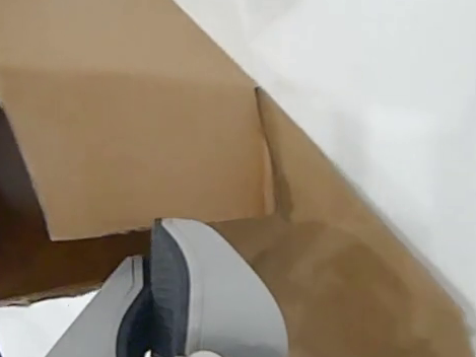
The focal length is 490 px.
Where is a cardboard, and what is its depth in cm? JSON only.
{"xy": [67, 112], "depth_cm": 10.7}
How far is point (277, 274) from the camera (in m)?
0.14
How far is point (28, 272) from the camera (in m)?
0.15
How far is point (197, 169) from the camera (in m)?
0.13
